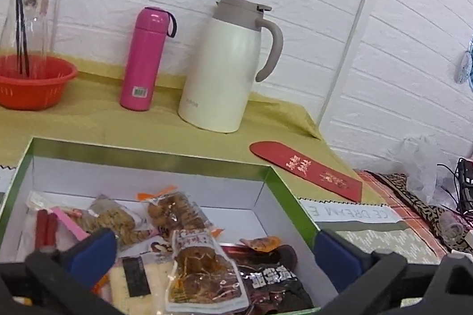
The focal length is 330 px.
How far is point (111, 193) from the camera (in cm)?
35.2
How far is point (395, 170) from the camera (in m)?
1.001
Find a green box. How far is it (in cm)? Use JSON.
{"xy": [293, 207], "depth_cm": 34.4}
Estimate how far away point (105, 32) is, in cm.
61.0
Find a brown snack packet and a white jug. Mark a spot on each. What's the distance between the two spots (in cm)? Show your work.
Brown snack packet: pixel (204, 274), depth ≈ 24.8 cm
White jug: pixel (226, 64), depth ≈ 59.0 cm
Difference across the image ≈ 25.5 cm
Depth difference = 59.0 - 24.8 = 34.2 cm
Total distance = sqrt(difference across the image^2 + depth difference^2) = sqrt(25.5^2 + 34.2^2) = 42.7 cm
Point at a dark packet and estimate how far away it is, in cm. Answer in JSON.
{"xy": [271, 281], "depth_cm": 27.7}
